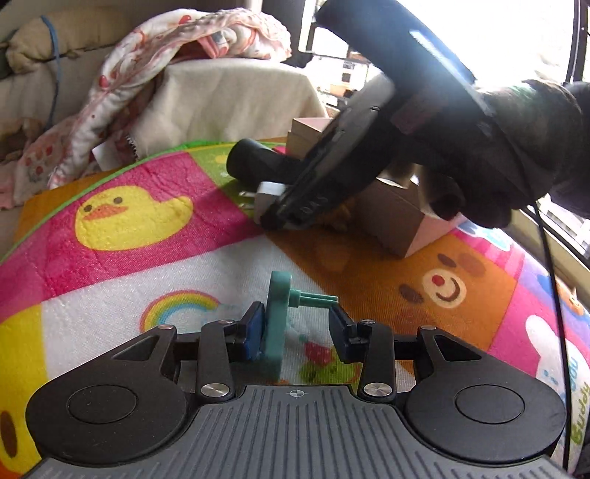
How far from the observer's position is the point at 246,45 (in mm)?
380

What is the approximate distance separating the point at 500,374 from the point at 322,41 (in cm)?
336.3

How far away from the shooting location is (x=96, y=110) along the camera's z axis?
28.6cm

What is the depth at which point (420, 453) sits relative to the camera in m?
0.038

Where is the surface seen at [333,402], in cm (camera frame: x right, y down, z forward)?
(0.9, 3.8, 5.7)

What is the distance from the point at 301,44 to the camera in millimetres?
2683

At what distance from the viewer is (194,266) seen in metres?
0.189

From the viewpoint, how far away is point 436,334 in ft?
0.265

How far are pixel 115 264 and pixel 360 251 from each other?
199mm

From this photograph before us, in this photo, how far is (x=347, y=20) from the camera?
0.082 meters

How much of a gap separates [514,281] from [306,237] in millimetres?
237

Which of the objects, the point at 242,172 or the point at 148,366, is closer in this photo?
the point at 148,366

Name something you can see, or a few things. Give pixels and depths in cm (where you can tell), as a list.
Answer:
- colourful mat (110, 279): 16.0 cm
- white plug adapter (267, 192): 22.4 cm
- cable (553, 279)

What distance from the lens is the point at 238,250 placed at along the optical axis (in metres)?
0.212

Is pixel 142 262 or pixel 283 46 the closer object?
pixel 142 262

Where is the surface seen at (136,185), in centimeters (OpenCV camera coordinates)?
(-17.6, -6.4, 26.6)

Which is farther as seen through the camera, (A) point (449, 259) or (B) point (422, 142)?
(A) point (449, 259)

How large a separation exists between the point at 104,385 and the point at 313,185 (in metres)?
0.129
